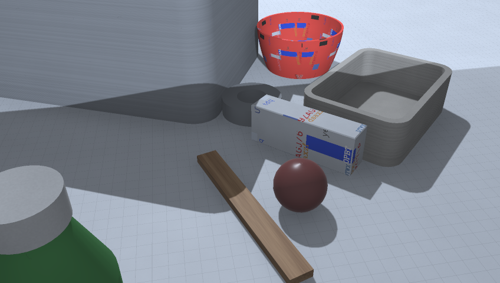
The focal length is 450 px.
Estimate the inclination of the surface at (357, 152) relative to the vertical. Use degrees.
0

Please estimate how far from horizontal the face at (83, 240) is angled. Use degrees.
68

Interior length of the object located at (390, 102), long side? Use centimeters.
13.4

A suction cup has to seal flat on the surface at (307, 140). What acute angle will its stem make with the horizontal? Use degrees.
0

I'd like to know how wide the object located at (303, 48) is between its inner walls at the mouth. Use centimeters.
10.4

